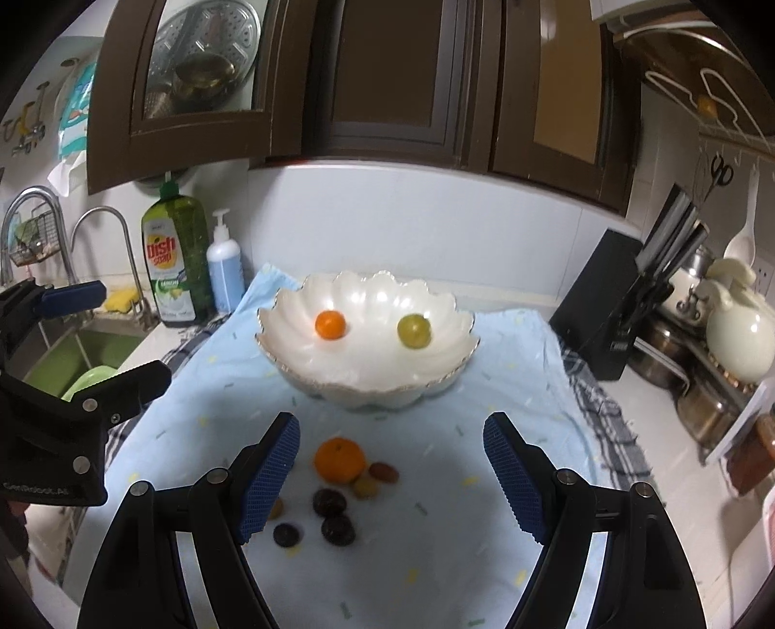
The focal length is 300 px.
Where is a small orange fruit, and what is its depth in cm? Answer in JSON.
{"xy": [331, 324], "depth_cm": 41.6}
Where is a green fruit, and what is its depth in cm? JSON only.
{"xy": [414, 330], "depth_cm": 40.6}
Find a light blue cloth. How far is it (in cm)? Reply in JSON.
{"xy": [436, 556], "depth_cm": 19.3}
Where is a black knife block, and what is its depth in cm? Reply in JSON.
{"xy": [607, 304], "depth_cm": 35.9}
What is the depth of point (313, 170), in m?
0.408
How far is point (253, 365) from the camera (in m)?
0.371
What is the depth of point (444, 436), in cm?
30.6
